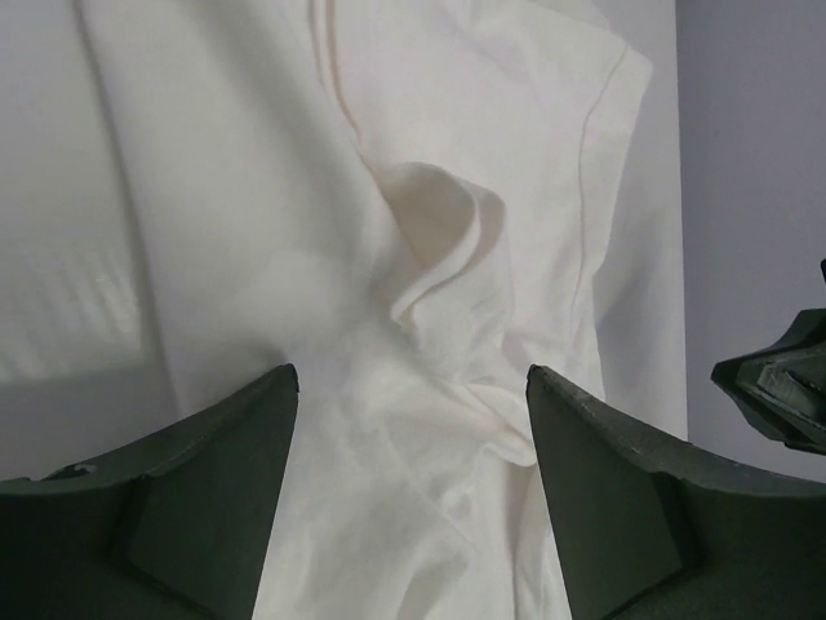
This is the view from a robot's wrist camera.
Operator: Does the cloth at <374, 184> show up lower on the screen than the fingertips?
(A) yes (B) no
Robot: B
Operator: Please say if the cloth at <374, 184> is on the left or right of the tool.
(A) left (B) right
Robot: A
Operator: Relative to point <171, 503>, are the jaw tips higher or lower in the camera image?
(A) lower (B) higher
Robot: B
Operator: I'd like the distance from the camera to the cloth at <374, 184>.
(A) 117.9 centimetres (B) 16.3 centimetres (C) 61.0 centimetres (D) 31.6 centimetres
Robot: B
